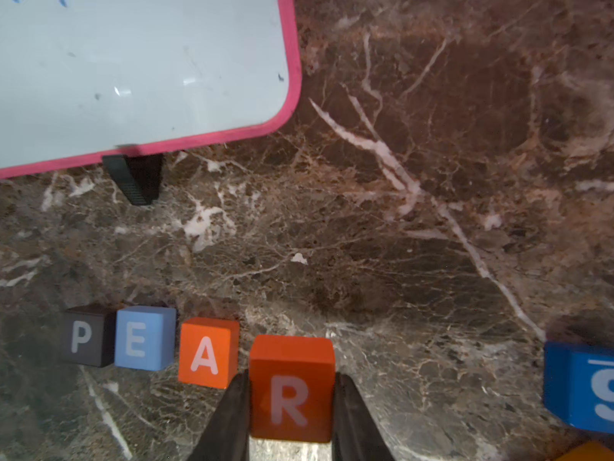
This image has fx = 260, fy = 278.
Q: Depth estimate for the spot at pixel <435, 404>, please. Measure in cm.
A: Estimated at 13.6 cm.
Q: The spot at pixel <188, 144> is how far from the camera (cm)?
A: Estimated at 13.8 cm.
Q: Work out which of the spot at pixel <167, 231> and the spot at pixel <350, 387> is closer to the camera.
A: Pretty sure it's the spot at pixel <350, 387>.
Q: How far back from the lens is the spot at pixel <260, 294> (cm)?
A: The depth is 14.9 cm.
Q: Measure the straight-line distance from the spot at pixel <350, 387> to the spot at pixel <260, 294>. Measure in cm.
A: Around 7.9 cm, point to point.
